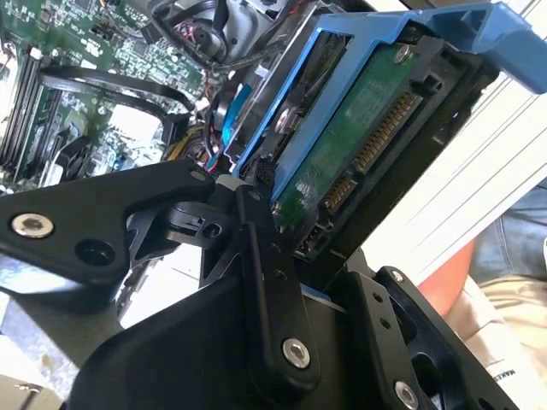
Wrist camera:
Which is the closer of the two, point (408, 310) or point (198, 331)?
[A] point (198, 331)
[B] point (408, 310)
A
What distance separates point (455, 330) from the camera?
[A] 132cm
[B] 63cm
B
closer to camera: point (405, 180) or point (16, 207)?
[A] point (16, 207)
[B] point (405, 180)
A
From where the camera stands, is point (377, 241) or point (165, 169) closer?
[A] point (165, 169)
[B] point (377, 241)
A
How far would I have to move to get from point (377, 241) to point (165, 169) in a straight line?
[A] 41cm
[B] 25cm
A
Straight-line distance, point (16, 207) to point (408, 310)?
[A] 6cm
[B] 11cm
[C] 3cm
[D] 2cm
B
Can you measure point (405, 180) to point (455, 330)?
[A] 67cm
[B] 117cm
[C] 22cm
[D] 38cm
A
